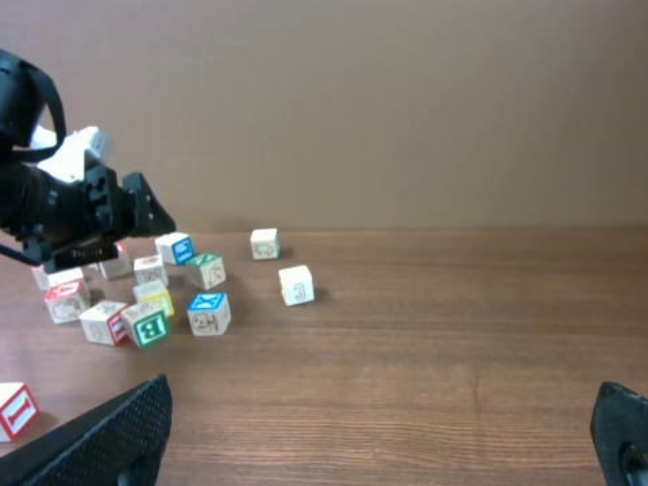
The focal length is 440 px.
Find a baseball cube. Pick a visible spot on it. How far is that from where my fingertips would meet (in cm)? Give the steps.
Where the fingertips would meet: at (380, 402), depth ≈ 9.5 cm
Baseball cube: at (211, 305), depth ≈ 41.2 cm
Forward = object depth − fingertip depth = 41.2 − 9.5 = 31.7 cm
Right of the fingertips ≈ -16.0 cm
Down from the fingertips ≈ 2.5 cm
Distance = √(forward² + right² + down²) = √(31.7² + (-16.0)² + 2.5²) = 35.6 cm
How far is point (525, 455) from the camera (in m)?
0.292
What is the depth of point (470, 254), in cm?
55.8
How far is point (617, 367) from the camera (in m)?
0.365
